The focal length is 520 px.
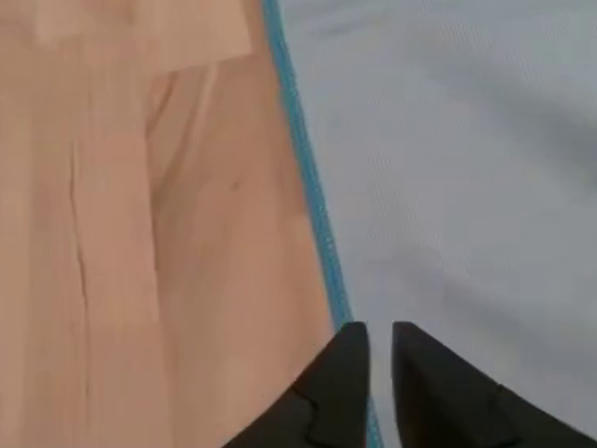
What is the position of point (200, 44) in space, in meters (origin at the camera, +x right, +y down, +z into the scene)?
(-0.039, -0.073, 0.219)

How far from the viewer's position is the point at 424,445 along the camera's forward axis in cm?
8.1

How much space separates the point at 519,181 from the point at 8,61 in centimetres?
21.3

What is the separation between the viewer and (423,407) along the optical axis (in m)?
0.081

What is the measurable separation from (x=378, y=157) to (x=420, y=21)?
0.065m

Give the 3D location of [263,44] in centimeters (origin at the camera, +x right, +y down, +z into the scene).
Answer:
(-1.4, -7.2, 21.4)

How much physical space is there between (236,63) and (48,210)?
90 mm

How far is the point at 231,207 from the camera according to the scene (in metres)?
0.182

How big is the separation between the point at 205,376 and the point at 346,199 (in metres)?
0.073

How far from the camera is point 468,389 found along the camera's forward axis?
0.071 metres

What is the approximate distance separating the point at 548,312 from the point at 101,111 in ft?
0.584

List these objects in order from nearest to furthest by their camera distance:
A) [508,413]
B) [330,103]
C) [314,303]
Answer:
[508,413] → [314,303] → [330,103]

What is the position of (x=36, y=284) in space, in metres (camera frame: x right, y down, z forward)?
(-0.088, 0.021, 0.180)

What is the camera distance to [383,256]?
16.4cm

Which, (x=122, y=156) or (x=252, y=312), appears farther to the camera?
(x=122, y=156)

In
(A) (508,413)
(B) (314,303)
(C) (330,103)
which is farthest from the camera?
(C) (330,103)

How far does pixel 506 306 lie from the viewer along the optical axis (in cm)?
15.0

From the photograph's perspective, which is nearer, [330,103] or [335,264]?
[335,264]

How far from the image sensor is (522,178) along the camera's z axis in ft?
0.551

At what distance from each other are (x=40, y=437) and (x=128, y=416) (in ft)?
0.089

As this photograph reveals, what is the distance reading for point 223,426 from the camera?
14.9 cm

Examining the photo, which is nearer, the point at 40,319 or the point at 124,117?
the point at 40,319

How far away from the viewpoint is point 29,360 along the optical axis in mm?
168
